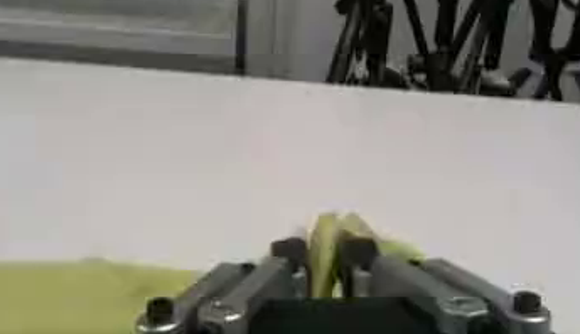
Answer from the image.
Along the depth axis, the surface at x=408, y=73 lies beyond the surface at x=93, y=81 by 23 inches.
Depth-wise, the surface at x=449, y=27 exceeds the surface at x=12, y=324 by 35 inches.
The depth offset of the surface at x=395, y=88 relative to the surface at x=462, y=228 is 30 inches.
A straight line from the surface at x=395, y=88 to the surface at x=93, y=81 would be 27 inches long.
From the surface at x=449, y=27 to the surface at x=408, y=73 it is 5 inches.
